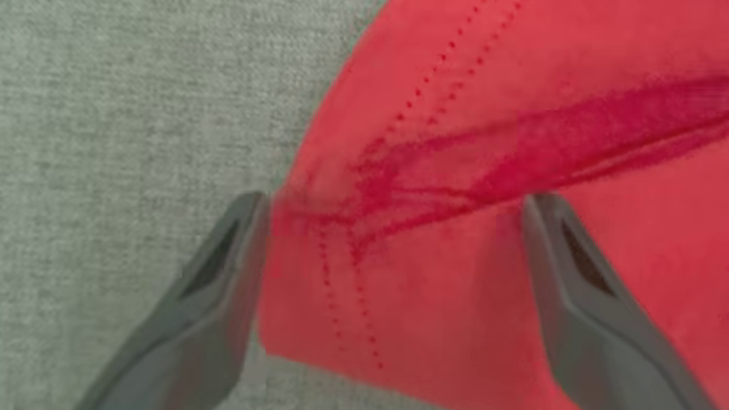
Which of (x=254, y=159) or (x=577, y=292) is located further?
(x=254, y=159)

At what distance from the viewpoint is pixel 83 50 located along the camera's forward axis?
110 mm

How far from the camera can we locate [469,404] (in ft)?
0.356

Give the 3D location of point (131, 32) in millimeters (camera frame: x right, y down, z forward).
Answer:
(-41, -31, 111)

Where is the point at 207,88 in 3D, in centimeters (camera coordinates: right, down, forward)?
(-2.8, -2.1, 11.1)

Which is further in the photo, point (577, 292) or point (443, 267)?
point (443, 267)

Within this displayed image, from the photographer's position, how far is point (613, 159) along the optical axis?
107mm

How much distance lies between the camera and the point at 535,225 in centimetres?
9.2

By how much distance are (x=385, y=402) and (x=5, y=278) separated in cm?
6.5

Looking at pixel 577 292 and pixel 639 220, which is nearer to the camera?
pixel 577 292

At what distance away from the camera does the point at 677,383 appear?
0.222ft

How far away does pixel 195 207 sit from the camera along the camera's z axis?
109 mm

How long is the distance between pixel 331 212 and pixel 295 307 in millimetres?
17

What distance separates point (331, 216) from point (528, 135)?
3.5cm

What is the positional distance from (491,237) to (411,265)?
14 millimetres

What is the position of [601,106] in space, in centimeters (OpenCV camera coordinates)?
(3.9, -1.6, 10.2)

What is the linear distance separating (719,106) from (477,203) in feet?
0.147

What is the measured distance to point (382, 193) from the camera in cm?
10.4

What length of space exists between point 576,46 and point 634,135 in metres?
0.019

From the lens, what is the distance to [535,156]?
0.343ft

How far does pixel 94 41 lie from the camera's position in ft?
0.362
